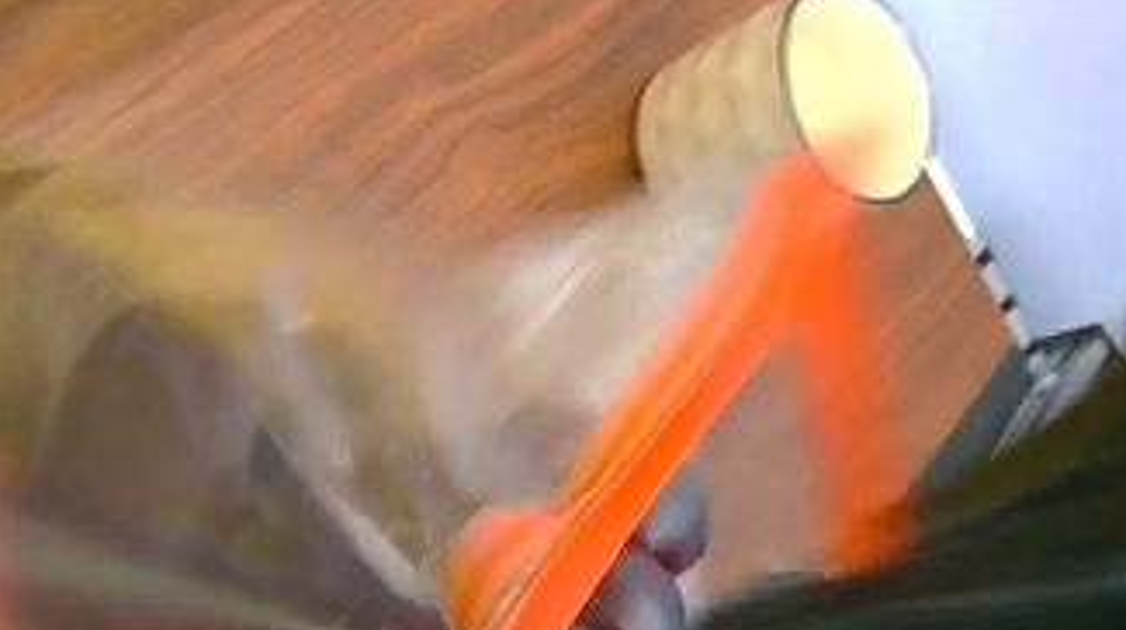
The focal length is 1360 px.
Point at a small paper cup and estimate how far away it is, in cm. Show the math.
Pixel: (819, 70)
Endpoints: (649, 90), (930, 90)
Apparent size = 930 - 649 = 281 px
Real size ≈ 11.2 cm
Depth = focal length × real size / apparent size = 1360 × 11.2 / 281 = 54.2 cm
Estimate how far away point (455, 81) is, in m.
0.500
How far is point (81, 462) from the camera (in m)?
0.395
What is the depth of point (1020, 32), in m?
0.678
